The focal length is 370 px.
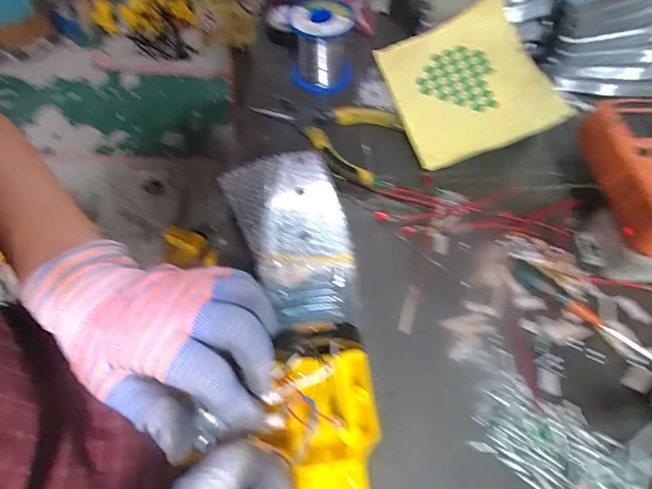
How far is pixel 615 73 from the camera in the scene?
38.1 centimetres

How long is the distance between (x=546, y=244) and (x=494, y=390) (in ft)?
0.424

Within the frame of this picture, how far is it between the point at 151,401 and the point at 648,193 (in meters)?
0.335

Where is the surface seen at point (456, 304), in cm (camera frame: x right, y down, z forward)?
(9.7, 4.5, 27.2)

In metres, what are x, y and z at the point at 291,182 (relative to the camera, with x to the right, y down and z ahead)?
(-0.030, -0.053, 0.316)

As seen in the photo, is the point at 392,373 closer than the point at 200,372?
No

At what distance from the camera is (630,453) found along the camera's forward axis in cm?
22.6

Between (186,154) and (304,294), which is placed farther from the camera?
(186,154)

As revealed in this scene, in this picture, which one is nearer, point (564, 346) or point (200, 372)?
point (200, 372)

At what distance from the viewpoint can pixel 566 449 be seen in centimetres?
22.6

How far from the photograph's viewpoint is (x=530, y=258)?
286 millimetres

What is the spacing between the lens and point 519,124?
323mm

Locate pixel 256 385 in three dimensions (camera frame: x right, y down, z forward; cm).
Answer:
(-4.0, 8.1, 21.2)

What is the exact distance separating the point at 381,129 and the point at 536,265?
0.631 feet

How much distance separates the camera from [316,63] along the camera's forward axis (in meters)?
0.388

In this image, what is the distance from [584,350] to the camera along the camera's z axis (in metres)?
0.257

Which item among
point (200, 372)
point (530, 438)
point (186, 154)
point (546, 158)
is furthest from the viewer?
point (186, 154)

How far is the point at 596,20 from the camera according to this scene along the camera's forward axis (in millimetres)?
340

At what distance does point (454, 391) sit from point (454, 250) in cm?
10.8

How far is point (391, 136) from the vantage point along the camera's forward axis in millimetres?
363

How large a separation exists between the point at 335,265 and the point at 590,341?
0.188 m

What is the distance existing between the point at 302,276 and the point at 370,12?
408mm

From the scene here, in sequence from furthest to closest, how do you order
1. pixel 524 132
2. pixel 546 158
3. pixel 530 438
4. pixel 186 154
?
pixel 186 154, pixel 546 158, pixel 524 132, pixel 530 438
